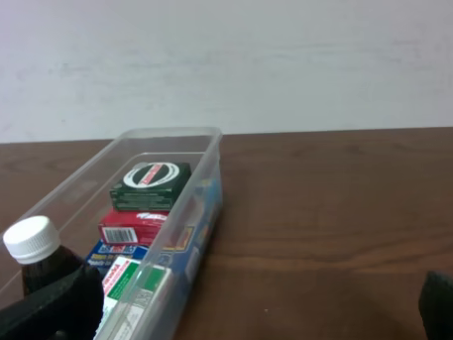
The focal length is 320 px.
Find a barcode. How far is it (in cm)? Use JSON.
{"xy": [117, 234], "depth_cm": 30.7}
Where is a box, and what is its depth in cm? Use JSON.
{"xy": [148, 189], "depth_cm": 29.7}
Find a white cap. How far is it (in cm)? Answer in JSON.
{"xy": [31, 237], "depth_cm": 21.1}
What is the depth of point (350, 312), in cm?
27.3
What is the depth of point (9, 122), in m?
0.658
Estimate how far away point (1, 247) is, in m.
0.237
